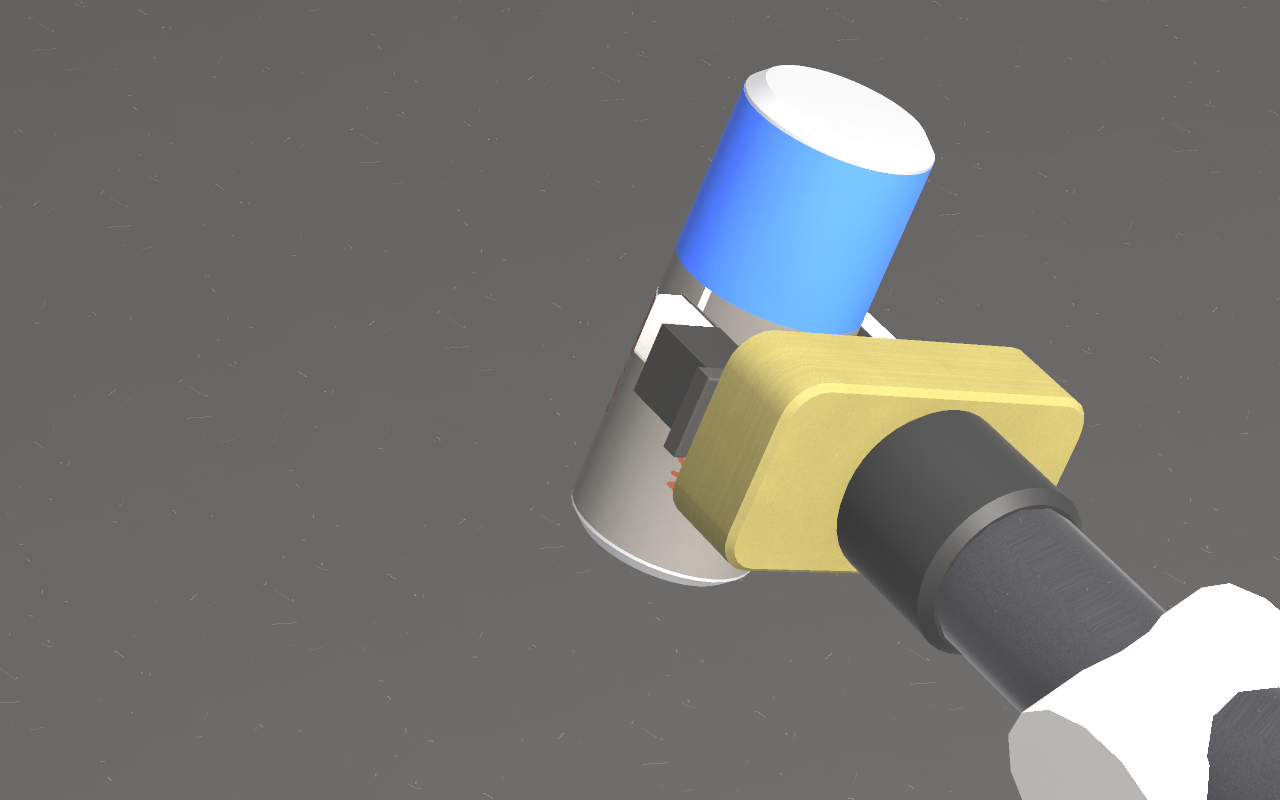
What distance is the can at (757, 268) from the camera at? Answer in cm. Roughly is fine. Tell me briefly.

Approximately 108 cm.

Quick sanity check: the surface at (940, 601) more than 70 cm out from the camera? Write 1 for yes and 0 for no.

1

the camera and the surface at (909, 637) less than 170 cm apart? Write 1 for yes and 0 for no.

0

Between the surface at (345, 483) and the surface at (742, 188), which is at greater depth? Tell me briefly.

The surface at (345, 483) is further.

Compute the depth of the surface at (928, 789) in camera coordinates. Answer in cm. Roughly is fine. Tell me briefly.

Maybe 220 cm.

the camera and the surface at (741, 641) more than 300 cm apart? Write 1 for yes and 0 for no.

0

